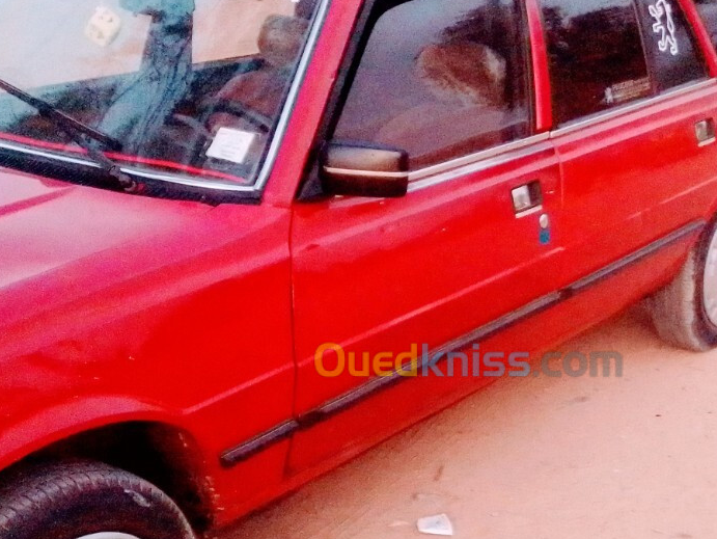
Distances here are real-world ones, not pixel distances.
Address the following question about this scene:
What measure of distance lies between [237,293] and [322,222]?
0.30 metres

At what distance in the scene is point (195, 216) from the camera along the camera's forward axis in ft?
8.35

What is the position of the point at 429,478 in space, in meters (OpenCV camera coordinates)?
(0.24, 0.70, 3.68)

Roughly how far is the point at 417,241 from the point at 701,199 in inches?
67.1

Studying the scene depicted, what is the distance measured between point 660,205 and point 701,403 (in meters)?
0.85

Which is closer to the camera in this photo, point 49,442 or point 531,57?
point 49,442

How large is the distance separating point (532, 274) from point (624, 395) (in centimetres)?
115

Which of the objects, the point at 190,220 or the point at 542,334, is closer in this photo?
the point at 190,220

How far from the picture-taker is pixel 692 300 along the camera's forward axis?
14.5 feet

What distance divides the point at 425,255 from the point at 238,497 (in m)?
0.79

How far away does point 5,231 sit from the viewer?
245 cm

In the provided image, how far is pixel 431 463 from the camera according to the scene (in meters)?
3.76

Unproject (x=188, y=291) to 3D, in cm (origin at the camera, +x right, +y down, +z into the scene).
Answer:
(-36, 5, 241)

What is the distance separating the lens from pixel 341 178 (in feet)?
8.57

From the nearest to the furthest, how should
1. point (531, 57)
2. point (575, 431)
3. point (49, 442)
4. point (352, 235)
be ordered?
1. point (49, 442)
2. point (352, 235)
3. point (531, 57)
4. point (575, 431)

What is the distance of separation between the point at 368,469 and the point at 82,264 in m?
1.67

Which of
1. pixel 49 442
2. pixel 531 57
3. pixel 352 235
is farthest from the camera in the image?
pixel 531 57

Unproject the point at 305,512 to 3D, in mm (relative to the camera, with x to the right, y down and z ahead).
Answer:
(-166, 766, 3489)

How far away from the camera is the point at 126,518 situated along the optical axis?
2353mm

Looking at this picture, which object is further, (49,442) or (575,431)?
(575,431)

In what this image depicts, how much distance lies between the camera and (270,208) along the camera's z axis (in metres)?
2.59

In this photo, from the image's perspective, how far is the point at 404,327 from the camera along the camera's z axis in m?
2.95

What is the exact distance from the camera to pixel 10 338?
84.7 inches
